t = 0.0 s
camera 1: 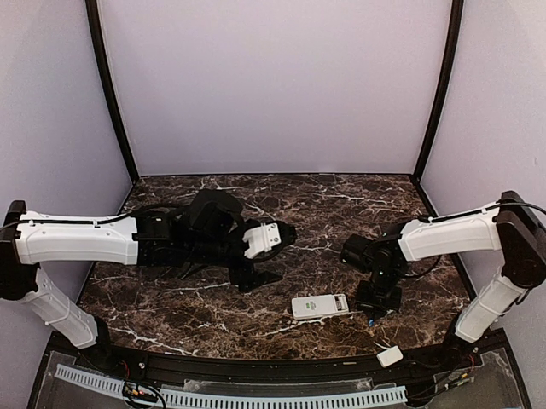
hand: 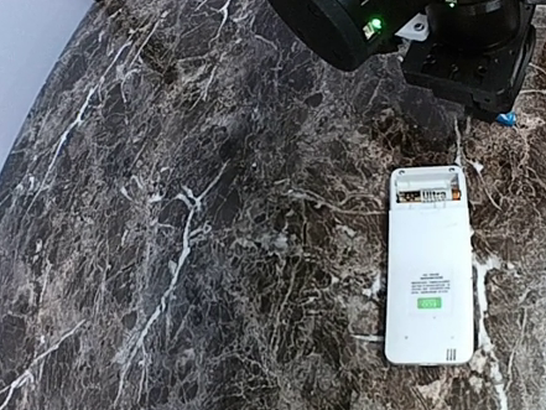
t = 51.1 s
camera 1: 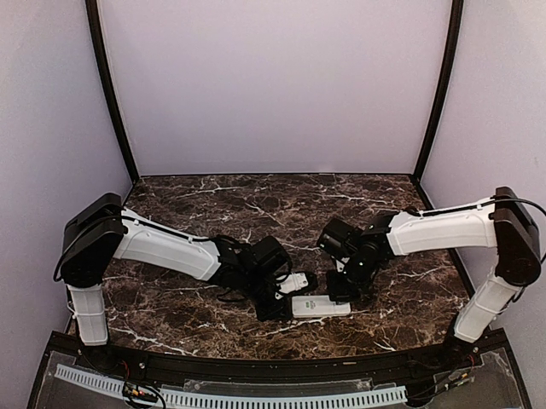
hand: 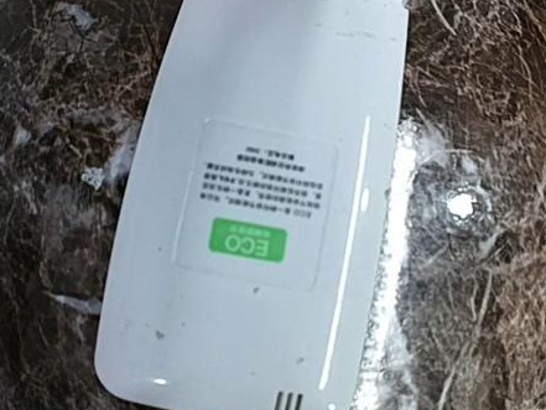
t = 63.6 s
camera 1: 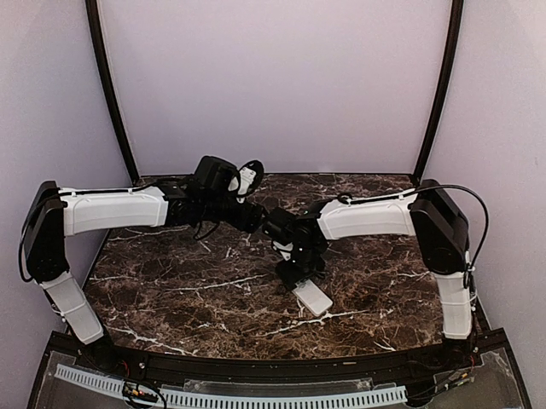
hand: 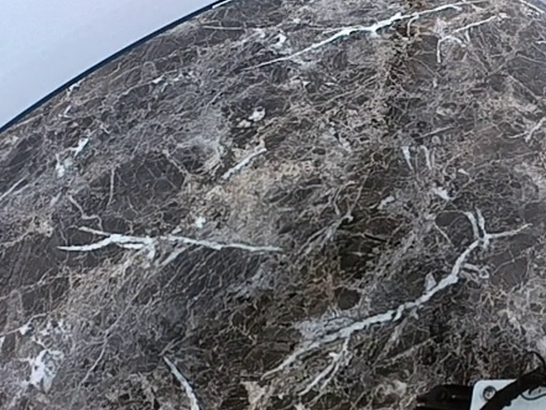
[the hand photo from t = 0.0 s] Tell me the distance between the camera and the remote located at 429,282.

about 24.7 cm

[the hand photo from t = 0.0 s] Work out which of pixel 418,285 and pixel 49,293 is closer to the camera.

pixel 418,285

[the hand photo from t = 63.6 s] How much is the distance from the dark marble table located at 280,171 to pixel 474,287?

about 16.7 cm

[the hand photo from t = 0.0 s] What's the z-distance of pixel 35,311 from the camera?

about 38.5 cm

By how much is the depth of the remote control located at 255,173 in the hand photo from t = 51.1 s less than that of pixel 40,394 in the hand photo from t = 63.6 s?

15.7 cm

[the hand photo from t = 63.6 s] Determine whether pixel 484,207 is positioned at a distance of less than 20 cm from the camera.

no

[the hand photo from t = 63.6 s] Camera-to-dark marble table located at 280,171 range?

about 32.5 cm

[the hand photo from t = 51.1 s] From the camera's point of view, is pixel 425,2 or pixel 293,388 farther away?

pixel 425,2

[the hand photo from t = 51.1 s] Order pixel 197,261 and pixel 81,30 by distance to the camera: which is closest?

pixel 197,261

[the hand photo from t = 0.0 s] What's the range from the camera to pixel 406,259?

about 26.0 cm

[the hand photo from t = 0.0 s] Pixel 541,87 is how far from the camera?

about 29.3 cm

